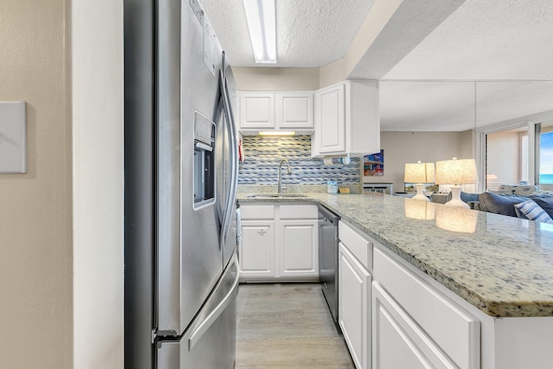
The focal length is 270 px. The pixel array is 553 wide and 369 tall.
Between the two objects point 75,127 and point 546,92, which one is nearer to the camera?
point 75,127

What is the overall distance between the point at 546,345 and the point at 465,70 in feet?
13.1

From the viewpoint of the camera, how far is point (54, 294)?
53 centimetres

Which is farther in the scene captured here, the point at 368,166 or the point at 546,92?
the point at 368,166

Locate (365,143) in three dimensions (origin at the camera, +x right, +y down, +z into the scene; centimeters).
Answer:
(98, -45, 297)

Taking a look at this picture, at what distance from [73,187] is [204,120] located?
47cm

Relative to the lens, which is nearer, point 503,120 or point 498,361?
point 498,361

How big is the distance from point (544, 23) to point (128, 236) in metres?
3.62

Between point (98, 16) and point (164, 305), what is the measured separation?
0.70m

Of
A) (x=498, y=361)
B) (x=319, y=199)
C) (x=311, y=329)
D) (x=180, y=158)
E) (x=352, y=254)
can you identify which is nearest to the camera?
(x=498, y=361)

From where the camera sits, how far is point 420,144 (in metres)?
8.82

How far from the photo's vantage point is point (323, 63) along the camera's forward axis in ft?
10.6

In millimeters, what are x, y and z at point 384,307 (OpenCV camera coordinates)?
(408, 467, 1010)

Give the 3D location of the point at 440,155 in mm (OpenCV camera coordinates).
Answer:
(5341, -934, 8793)

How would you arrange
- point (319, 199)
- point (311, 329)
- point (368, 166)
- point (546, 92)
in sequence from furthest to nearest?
point (368, 166) > point (546, 92) > point (319, 199) > point (311, 329)

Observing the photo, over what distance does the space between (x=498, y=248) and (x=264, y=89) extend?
298cm

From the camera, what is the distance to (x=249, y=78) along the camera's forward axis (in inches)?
132

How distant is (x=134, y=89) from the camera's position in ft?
2.35

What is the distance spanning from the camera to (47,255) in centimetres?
53

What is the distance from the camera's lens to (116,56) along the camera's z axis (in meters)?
0.66

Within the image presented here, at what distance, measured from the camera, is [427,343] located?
69 cm

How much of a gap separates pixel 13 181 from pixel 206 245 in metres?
0.52

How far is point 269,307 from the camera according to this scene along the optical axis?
2.34m
